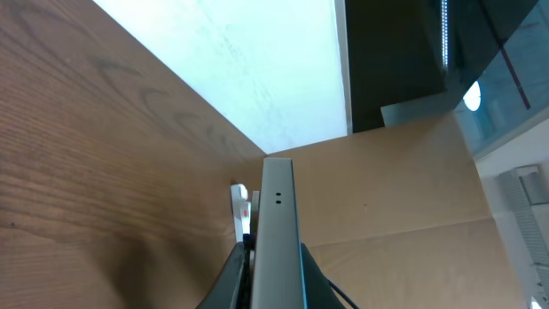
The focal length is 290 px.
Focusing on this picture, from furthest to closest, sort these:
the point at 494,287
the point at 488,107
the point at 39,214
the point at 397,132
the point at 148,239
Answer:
the point at 488,107 → the point at 397,132 → the point at 494,287 → the point at 148,239 → the point at 39,214

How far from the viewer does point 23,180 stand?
0.946 ft

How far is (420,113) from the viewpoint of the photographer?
1131 millimetres

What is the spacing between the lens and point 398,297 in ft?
3.155

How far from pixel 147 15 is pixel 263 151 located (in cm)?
79.6

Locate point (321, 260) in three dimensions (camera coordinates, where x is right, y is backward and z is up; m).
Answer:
(0.177, -1.075, -0.398)

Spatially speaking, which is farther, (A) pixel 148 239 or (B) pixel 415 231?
(B) pixel 415 231

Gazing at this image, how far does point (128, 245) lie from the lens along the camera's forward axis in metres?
0.402

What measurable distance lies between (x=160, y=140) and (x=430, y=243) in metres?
0.931

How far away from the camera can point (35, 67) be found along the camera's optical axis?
32.5cm

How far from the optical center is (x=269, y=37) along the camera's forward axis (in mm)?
582

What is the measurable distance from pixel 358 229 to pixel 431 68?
0.606m

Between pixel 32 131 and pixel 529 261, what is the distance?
11.956ft

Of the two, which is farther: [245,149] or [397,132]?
[397,132]

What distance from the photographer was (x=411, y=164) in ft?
3.502

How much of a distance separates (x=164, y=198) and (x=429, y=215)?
902 millimetres

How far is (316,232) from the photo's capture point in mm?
1108

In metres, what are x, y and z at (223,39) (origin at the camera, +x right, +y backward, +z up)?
(-0.100, -0.562, 0.223)

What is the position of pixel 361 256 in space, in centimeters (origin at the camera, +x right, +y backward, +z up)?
(31.5, -103.4, -36.8)

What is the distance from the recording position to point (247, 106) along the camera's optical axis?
2.741 feet

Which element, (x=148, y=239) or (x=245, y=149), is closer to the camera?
(x=148, y=239)

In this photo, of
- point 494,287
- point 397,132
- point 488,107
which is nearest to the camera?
point 494,287

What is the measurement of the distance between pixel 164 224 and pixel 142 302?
12.3cm
